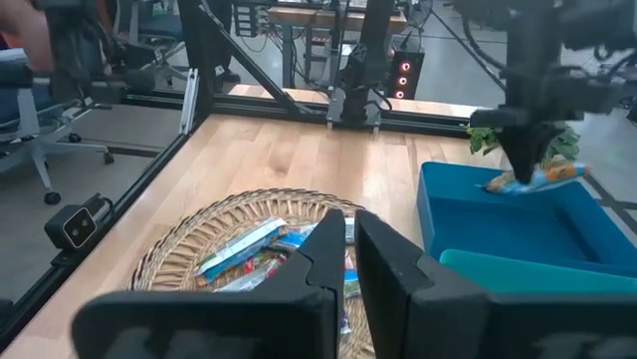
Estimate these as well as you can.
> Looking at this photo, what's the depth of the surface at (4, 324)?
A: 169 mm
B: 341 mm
B: 341 mm
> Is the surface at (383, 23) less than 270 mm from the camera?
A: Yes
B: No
B: No
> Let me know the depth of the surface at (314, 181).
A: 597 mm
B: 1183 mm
A: 597 mm
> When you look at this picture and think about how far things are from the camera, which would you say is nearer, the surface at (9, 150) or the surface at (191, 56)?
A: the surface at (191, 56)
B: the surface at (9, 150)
A: the surface at (191, 56)
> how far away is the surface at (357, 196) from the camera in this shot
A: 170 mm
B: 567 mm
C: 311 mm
B: 567 mm
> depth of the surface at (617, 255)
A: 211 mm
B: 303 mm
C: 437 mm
C: 437 mm
